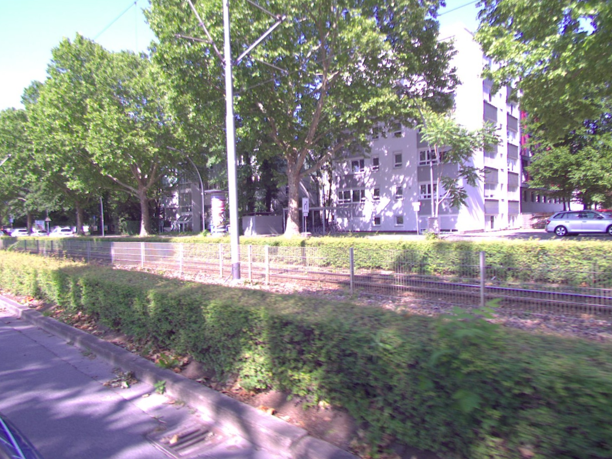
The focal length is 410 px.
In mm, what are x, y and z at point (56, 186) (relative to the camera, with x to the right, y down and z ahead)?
(-35027, -5927, 60513)

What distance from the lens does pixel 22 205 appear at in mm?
80471

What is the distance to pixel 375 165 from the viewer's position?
40.6 meters

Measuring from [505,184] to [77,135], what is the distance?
141 feet

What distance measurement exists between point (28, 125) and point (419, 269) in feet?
156

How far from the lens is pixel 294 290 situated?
361 inches

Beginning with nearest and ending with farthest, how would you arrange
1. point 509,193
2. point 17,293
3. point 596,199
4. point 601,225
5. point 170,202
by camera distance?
1. point 17,293
2. point 601,225
3. point 596,199
4. point 509,193
5. point 170,202

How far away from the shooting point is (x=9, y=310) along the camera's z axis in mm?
8395

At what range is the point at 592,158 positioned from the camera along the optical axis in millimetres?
35325

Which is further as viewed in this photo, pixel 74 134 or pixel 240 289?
pixel 74 134

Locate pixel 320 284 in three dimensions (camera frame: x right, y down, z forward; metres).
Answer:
(0.34, 1.23, 9.54)

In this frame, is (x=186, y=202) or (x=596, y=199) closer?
(x=596, y=199)

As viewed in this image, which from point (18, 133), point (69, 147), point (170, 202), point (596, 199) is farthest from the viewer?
point (170, 202)

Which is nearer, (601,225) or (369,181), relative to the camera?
(601,225)

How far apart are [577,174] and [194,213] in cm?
4685

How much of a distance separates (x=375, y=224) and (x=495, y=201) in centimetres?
1161

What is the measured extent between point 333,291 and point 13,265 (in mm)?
7003

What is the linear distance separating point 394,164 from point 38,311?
1303 inches

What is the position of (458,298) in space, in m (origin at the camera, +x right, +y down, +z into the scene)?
(2.76, 1.21, 7.27)

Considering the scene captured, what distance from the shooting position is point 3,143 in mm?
53750

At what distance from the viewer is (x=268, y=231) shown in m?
40.7

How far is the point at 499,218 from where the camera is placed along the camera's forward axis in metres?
38.7

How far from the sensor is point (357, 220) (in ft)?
134
